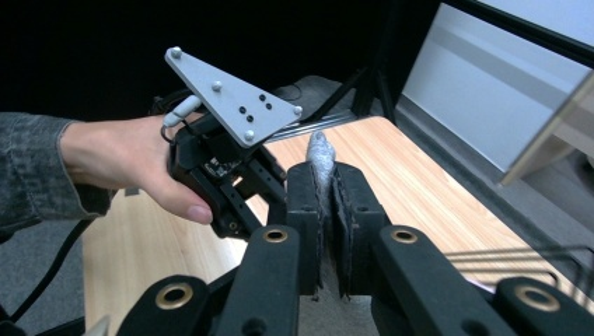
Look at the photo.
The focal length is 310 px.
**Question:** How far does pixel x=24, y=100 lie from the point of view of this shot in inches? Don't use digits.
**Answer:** forty-two inches

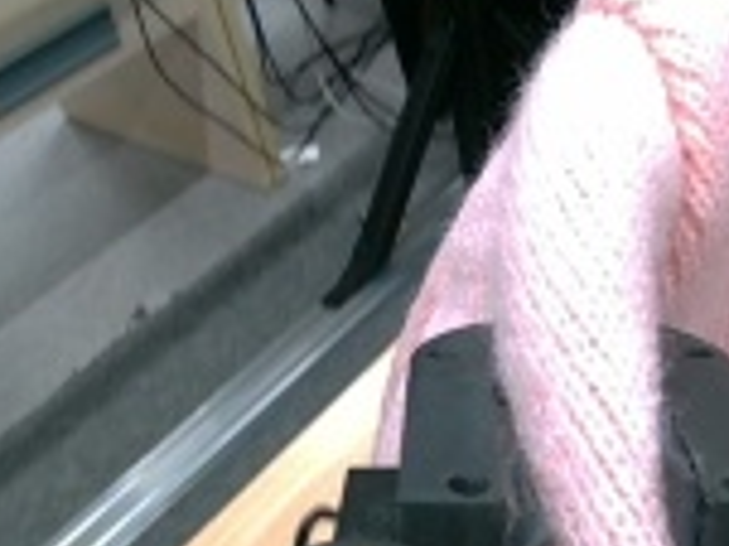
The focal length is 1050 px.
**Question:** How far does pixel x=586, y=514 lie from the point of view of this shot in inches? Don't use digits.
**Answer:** three inches

